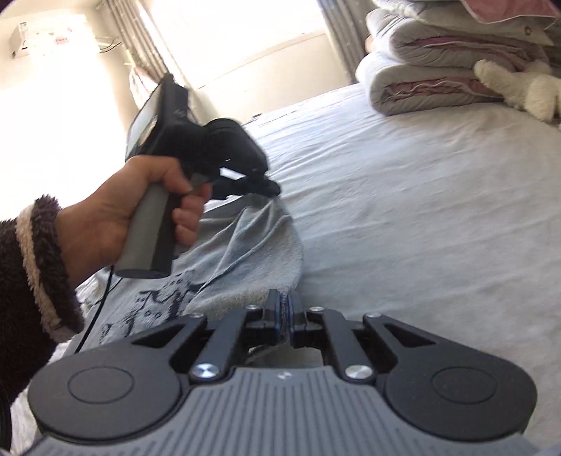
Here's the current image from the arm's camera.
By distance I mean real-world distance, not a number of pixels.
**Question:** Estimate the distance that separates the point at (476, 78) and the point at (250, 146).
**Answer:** approx. 0.593 meters

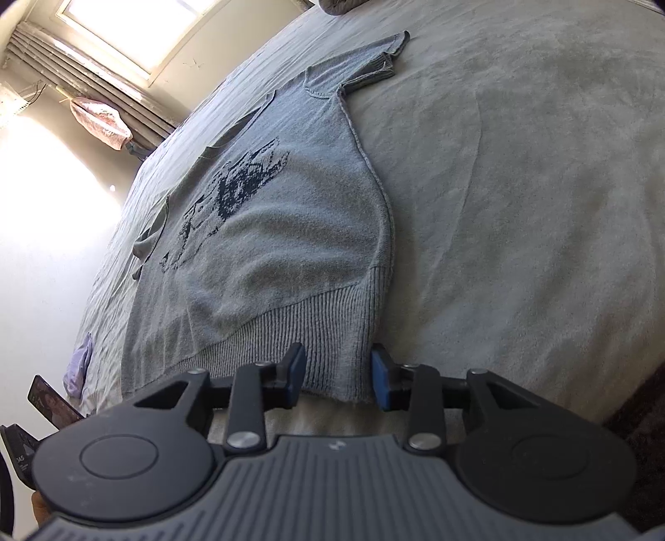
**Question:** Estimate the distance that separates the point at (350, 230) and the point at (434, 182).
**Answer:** approx. 0.065 meters

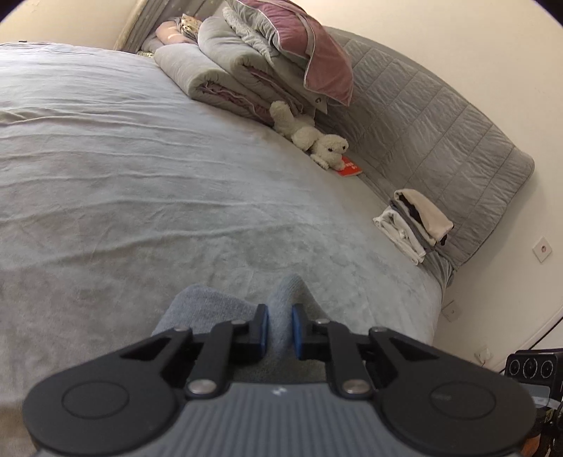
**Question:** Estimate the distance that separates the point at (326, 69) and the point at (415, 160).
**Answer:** approx. 0.500 meters

